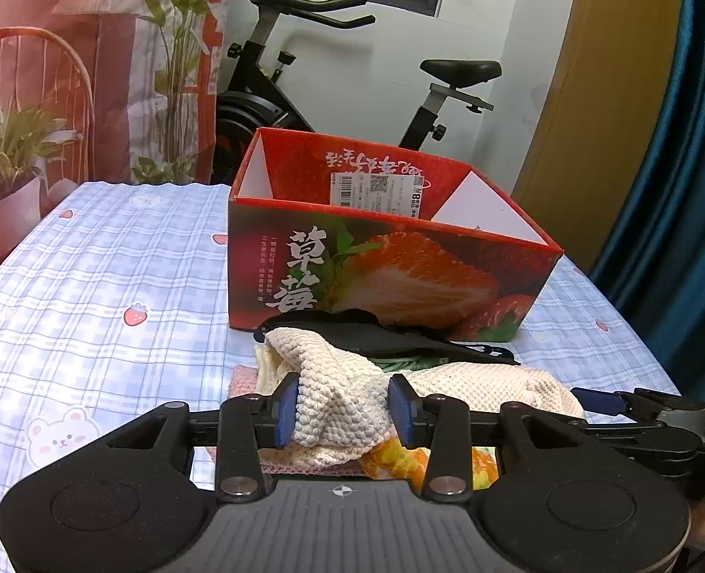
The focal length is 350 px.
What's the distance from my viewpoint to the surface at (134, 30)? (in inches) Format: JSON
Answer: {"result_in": 17.3}
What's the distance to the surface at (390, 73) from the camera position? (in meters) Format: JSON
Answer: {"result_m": 1.123}
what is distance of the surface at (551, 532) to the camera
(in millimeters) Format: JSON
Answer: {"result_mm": 41}
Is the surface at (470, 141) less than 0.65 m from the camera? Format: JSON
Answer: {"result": false}
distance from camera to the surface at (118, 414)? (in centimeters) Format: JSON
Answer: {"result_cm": 20.5}
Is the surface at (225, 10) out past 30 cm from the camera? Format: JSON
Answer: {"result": true}
